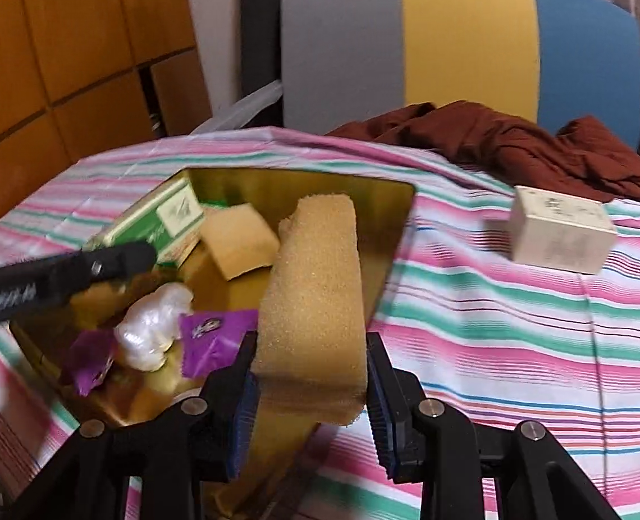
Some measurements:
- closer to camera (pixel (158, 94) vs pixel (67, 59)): Pixel (67, 59).
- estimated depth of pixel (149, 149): 0.615 m.
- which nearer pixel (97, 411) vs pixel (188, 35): Pixel (97, 411).
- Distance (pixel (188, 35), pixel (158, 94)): 0.349 m.
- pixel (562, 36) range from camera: 0.605 m.
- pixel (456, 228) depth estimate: 0.321 m.
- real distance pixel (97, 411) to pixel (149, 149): 0.571 m.
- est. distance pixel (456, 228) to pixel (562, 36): 0.818 m.
